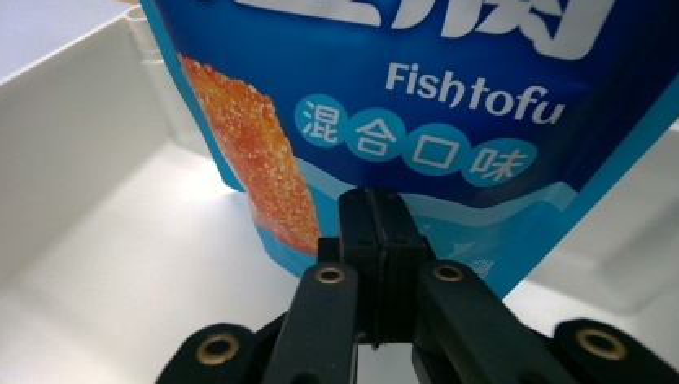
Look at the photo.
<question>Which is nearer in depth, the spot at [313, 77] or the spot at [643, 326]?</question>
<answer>the spot at [313, 77]</answer>
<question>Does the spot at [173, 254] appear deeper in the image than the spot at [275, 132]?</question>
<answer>yes</answer>
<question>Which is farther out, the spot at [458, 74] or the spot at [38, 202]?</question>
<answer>the spot at [38, 202]</answer>
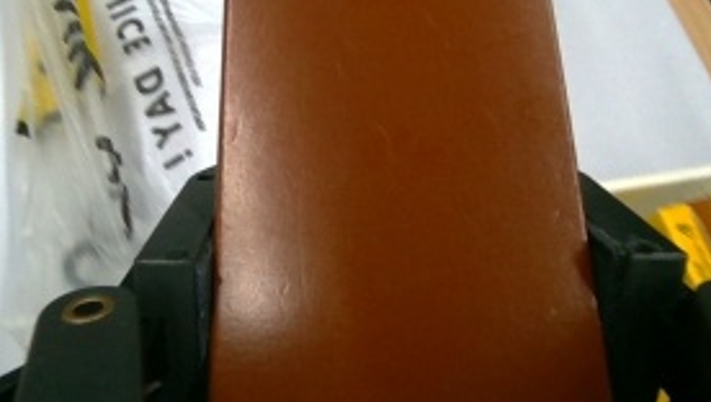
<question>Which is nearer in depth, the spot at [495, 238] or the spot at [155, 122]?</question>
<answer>the spot at [495, 238]</answer>
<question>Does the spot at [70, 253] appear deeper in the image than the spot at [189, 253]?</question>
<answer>yes</answer>
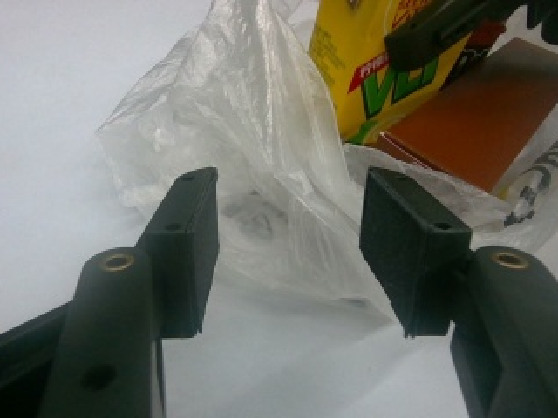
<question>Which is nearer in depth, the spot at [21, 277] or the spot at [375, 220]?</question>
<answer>the spot at [375, 220]</answer>
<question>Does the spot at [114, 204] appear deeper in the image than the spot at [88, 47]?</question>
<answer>no</answer>
